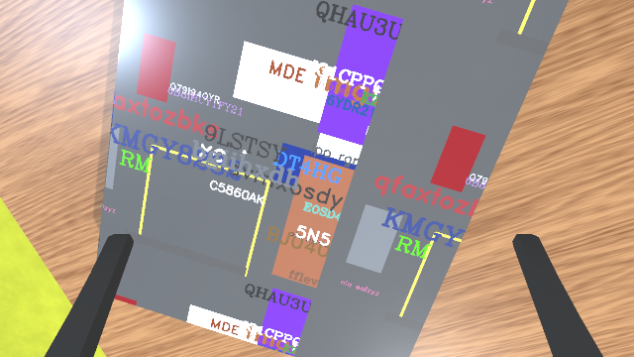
In this picture, how far from the camera is the book at pixel <309, 159>?
A: 12 inches
B: 7 inches
Answer: B
how far away is the spot at pixel <548, 173> from the book at pixel <309, 159>
A: 4 inches
B: 43 inches
C: 20 inches
D: 9 inches
Answer: A
I'd like the distance from the camera to the spot at pixel <531, 164>.
A: 17 inches
B: 11 inches
C: 7 inches
Answer: C
How far off is the spot at pixel <54, 296> from whoever took this picture?
A: 83 inches
B: 44 inches
Answer: B
depth from camera for the spot at pixel <419, 11>
A: 6 inches
B: 8 inches
Answer: A
